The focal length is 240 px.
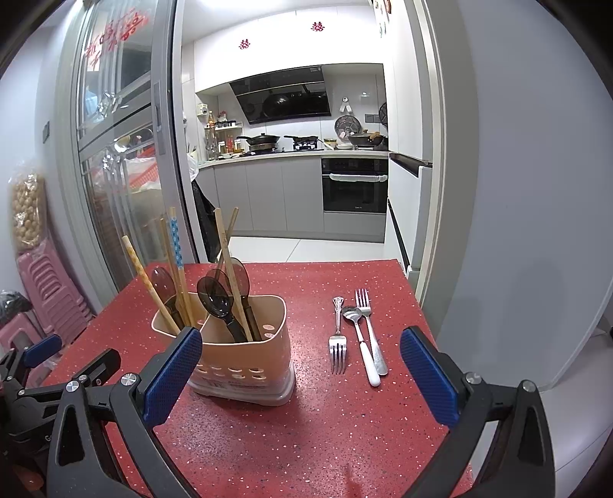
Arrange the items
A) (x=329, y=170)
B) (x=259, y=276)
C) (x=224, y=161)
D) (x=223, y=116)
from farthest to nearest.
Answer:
1. (x=223, y=116)
2. (x=224, y=161)
3. (x=329, y=170)
4. (x=259, y=276)

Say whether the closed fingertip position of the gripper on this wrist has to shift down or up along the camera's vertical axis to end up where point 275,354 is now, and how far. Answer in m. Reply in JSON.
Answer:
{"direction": "down", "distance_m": 0.058}

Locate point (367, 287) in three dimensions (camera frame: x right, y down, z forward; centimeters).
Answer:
(14.6, 5.6, 49.3)

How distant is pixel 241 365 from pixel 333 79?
247.8 cm

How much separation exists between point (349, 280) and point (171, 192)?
52.9cm

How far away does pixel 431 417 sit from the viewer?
0.706ft

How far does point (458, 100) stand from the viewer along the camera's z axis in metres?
0.247

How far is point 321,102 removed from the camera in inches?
75.64

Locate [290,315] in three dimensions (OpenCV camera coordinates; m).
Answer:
(-0.019, 0.102, 0.431)

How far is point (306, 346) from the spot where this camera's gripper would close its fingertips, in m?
0.252

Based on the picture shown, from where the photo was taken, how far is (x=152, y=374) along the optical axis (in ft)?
0.226

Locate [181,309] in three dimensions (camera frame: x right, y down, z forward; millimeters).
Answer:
(-154, 63, 274)

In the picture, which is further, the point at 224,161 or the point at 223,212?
the point at 223,212

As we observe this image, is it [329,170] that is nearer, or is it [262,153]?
[329,170]

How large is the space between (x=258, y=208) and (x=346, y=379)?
199.6 cm

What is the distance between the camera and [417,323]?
0.370 m

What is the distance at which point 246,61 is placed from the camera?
60.95 inches

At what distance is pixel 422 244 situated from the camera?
54.8 centimetres

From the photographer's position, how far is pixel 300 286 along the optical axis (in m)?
0.516

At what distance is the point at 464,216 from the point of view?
345mm

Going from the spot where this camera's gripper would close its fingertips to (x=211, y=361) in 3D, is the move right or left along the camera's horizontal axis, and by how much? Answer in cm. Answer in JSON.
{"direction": "left", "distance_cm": 9.7}

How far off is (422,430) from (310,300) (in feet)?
1.048

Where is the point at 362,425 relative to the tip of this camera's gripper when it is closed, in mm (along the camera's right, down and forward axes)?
(75, 164, 100)

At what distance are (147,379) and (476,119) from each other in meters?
0.480

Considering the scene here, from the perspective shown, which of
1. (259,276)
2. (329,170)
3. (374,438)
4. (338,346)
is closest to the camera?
(374,438)

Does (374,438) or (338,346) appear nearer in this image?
(374,438)

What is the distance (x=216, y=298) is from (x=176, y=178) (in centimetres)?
46.3
